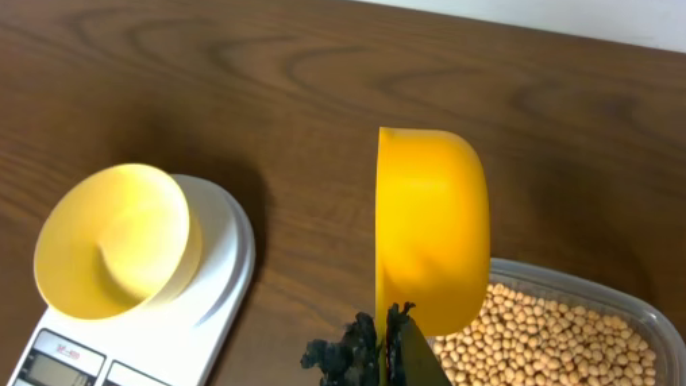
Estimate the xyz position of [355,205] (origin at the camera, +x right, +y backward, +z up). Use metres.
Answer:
(0.012, -0.398, -0.012)

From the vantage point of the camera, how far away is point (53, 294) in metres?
0.320

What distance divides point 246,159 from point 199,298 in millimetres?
146

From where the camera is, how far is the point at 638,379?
10.36 inches

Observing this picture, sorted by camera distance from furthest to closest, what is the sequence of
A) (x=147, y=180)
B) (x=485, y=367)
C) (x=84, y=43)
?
(x=84, y=43)
(x=147, y=180)
(x=485, y=367)

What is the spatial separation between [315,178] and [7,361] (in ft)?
1.006

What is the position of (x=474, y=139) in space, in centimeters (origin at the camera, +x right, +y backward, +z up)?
(12.5, -40.8, 5.0)

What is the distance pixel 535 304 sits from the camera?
0.297m

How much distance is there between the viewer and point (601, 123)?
1.306 ft

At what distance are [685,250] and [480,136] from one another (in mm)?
194

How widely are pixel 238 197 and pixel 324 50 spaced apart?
186mm

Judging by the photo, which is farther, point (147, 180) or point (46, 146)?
point (46, 146)

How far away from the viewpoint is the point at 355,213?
15.54 inches

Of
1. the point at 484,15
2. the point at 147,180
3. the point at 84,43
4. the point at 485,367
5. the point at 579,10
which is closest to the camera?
the point at 485,367

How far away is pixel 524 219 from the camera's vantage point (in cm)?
37.0

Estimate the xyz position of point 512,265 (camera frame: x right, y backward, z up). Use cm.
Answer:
(11.5, -28.9, -4.9)

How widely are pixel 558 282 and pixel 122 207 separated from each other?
13.44 inches

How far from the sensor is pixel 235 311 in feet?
1.186

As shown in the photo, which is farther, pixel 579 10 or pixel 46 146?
pixel 46 146

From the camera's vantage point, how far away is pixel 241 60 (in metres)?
0.488

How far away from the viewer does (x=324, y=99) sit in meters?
0.451

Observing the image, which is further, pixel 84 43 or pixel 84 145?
pixel 84 43

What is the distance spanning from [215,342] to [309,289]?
0.084m
